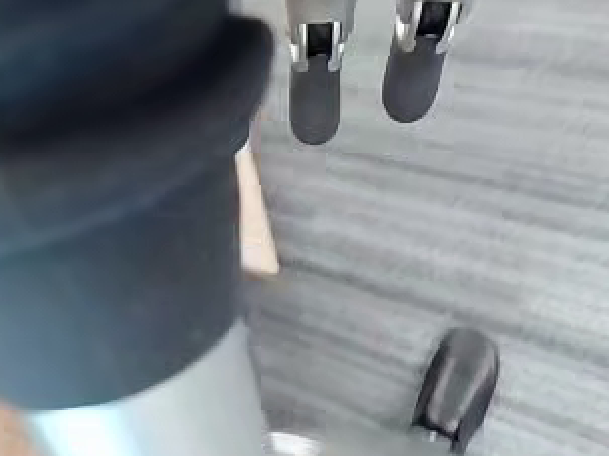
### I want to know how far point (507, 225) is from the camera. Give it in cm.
About 66.5 cm from the camera.

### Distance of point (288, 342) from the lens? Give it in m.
About 0.724 m.

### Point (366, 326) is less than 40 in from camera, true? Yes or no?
yes

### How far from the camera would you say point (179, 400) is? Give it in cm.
Roughly 6.7 cm from the viewpoint.

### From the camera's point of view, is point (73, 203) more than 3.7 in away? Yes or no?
no

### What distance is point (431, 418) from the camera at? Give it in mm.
635 mm from the camera.

